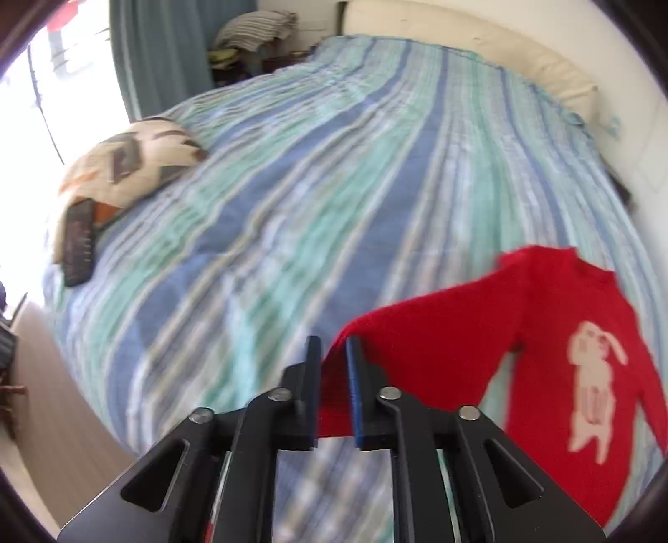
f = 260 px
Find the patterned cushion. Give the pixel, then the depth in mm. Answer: column 125, row 167, 359 mm
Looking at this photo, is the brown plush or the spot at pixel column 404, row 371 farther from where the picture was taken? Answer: Not in this picture.
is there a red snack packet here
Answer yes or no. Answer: No.
